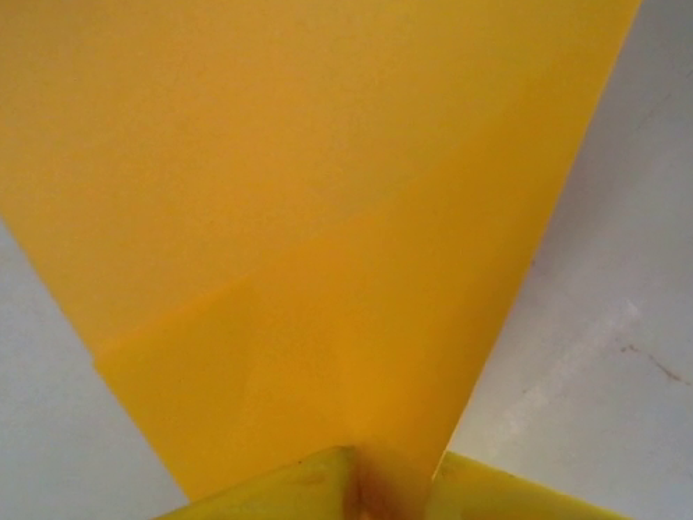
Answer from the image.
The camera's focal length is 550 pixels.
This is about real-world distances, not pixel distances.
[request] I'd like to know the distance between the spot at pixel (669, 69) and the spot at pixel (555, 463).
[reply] 7.5 cm
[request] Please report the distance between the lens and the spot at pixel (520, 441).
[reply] 9.7 cm
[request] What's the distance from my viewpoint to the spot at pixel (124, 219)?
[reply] 9.0 cm
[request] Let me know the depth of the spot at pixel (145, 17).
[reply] 9.1 cm
